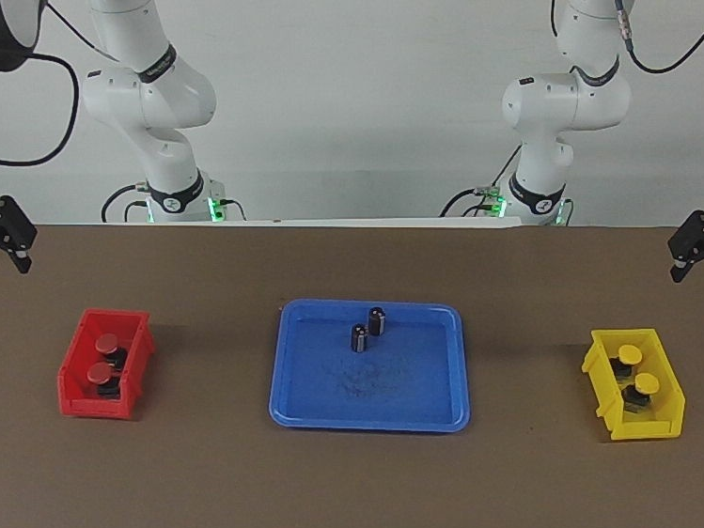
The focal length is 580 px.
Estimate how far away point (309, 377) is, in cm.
101.9
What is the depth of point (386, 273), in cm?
117.0
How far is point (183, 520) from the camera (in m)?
0.870
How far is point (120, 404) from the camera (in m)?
0.940
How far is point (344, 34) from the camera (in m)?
1.535
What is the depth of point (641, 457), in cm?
94.1
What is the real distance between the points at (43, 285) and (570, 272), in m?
1.049
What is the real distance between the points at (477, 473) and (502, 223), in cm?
58.9
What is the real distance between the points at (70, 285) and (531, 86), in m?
0.974
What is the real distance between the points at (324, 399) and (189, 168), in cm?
62.2
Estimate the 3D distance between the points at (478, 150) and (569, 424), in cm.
115.4
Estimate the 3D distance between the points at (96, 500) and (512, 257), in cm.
89.1
